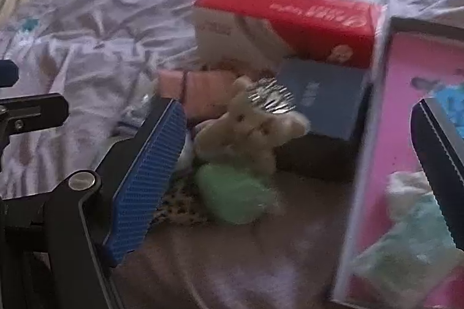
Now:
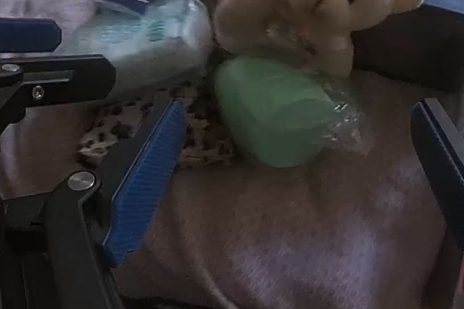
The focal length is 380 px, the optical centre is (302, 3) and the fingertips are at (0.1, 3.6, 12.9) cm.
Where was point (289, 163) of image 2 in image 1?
[241, 221]
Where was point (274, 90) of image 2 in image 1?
[230, 180]
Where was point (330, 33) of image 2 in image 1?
[259, 149]
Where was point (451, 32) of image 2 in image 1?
[335, 146]
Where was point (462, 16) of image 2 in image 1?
[333, 138]
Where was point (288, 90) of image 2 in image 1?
[238, 179]
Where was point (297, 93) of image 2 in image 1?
[243, 181]
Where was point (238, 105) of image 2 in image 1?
[210, 189]
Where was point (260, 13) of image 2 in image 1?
[221, 138]
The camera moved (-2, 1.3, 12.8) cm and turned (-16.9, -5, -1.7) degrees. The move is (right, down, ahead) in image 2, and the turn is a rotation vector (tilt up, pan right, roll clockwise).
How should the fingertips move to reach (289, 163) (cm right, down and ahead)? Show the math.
In image 1: (241, 221)
Lens distortion: too large to triangulate
Depth by eye ≈ 14.8 cm
Right of the camera ≈ -0.5 cm
Down from the camera ≈ 6.7 cm
Offset = (right, down, depth) − fingertips = (-0.5, 6.7, 14.8) − (0.1, 3.6, 12.9) = (-0.6, 3.1, 1.9) cm
Is that point where the fingertips would close? no
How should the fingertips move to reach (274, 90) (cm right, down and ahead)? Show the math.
In image 1: (230, 180)
Lens distortion: too large to triangulate
Depth by eye ≈ 14.4 cm
Right of the camera = (x − centre x) × depth ÷ focal length = (274 − 302) × 14.4 ÷ 380 = -1.1 cm
Down from the camera = (y − centre y) × depth ÷ focal length = (90 − 3) × 14.4 ÷ 380 = 3.3 cm
Offset = (right, down, depth) − fingertips = (-1.1, 3.3, 14.4) − (0.1, 3.6, 12.9) = (-1.2, -0.3, 1.5) cm
Is that point where the fingertips would close? maybe
